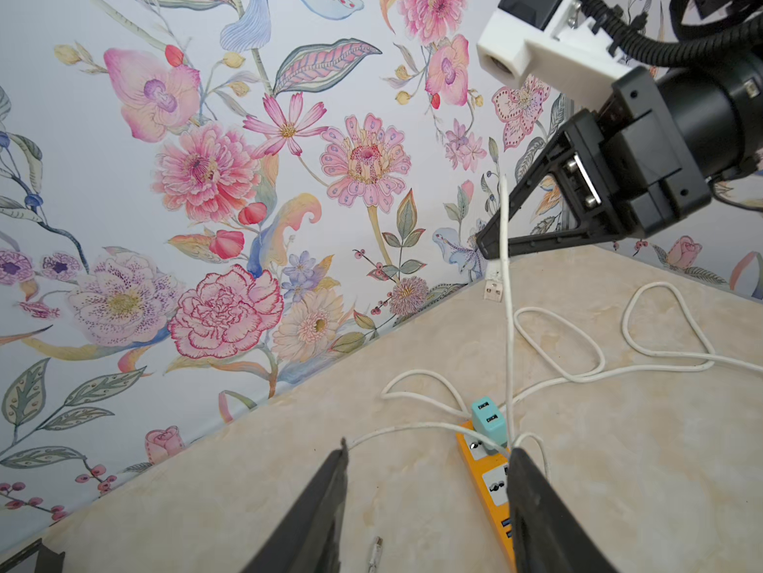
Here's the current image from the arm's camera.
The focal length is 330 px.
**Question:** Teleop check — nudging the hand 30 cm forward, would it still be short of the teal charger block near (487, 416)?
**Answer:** No

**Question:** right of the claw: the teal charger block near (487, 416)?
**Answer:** Yes

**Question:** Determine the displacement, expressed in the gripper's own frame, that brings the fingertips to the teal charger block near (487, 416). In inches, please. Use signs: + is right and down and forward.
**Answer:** 2.6, 8.0, 7.9

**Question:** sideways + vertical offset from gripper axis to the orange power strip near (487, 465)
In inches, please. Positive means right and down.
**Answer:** 2.6, 9.8

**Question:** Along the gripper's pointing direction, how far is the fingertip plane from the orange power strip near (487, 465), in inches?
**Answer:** 7.0

